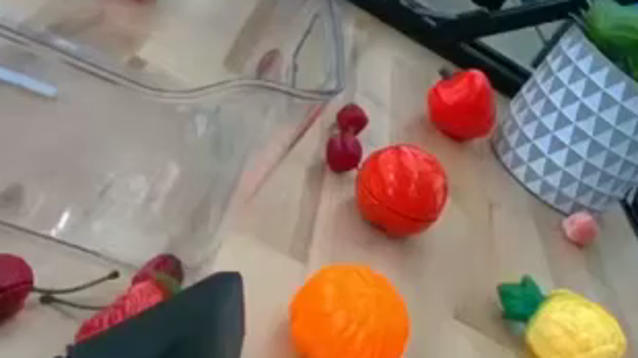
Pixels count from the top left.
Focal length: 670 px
> How far is the point at (291, 340) from where the picture was taken, in inches? Roughly is fine.
10
> If you measured straight from the point at (291, 340) to the point at (622, 42) with a ruler, what would you get, in inches? Roughly is fine.
15
> how far away is the point at (336, 163) from the camera in this shot
Report lengths in inches. Roughly is fine.
14
> Between the point at (233, 321) and the point at (373, 336), what's closest to the camera?
point at (233, 321)
> For this image, determine the depth of the point at (235, 282). Report lengths in inches. Roughly is fine.
4
> Is the point at (622, 42) farther from the camera than the point at (303, 348), or is it the other way around?
point at (622, 42)
